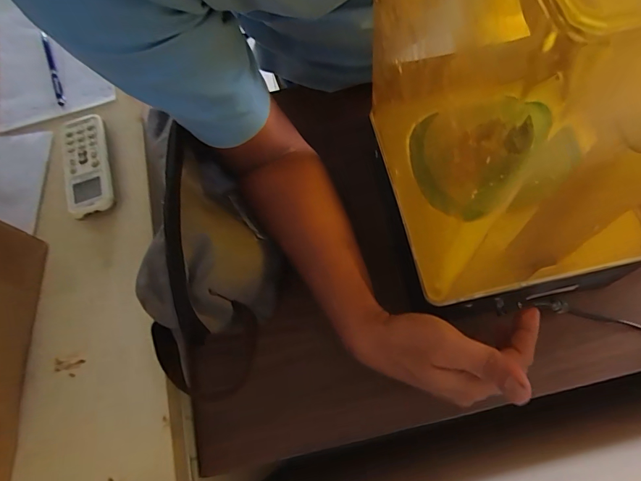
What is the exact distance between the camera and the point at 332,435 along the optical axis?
0.462 metres

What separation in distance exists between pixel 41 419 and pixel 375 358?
33.3 cm

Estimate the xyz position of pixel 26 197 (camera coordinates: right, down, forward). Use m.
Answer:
(-0.345, -0.051, 0.506)

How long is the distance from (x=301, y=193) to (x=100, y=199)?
0.225m

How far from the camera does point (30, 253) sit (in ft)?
1.490

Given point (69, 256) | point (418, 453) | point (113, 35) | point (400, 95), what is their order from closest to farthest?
point (113, 35) < point (400, 95) < point (69, 256) < point (418, 453)

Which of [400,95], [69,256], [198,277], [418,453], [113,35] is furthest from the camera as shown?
[418,453]

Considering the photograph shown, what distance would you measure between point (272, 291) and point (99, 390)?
0.192 m

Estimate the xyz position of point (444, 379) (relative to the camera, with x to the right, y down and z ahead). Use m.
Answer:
(0.096, 0.107, 0.304)

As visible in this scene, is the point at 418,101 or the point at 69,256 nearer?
the point at 418,101

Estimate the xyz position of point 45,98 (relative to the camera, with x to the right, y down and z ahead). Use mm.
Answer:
(-351, -182, 549)

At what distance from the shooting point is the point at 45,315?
44.8 centimetres

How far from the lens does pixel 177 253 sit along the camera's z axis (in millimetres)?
345

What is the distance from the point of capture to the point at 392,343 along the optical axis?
32.0 cm

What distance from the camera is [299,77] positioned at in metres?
0.542

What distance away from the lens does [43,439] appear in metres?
0.404

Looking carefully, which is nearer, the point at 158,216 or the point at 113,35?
the point at 113,35

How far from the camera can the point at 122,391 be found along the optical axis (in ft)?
1.379

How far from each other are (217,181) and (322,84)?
19.8cm

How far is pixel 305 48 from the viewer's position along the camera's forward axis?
0.473m

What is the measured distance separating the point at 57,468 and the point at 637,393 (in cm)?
82.1

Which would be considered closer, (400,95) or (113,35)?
(113,35)

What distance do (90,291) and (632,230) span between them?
55.3 cm
